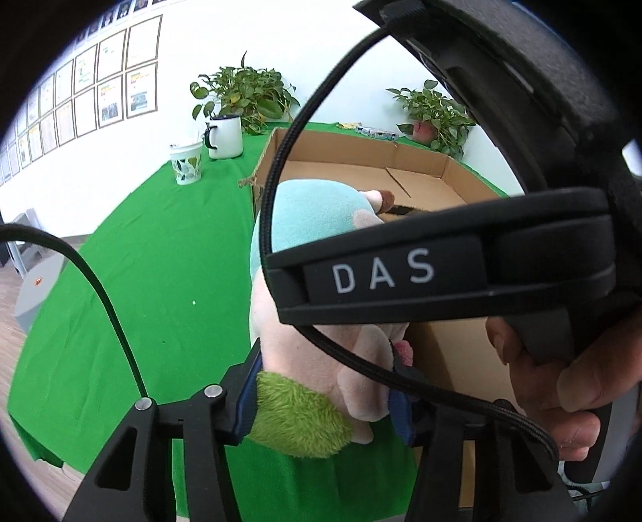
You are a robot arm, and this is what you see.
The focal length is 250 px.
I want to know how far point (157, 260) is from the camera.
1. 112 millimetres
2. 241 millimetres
2.
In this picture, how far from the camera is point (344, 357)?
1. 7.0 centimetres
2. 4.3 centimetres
1.
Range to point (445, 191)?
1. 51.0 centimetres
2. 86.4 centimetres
1.
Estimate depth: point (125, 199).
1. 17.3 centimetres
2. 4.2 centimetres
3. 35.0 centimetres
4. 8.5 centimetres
3.
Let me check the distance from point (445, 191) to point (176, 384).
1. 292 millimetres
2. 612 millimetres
2.
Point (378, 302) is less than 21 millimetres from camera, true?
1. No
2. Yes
1.
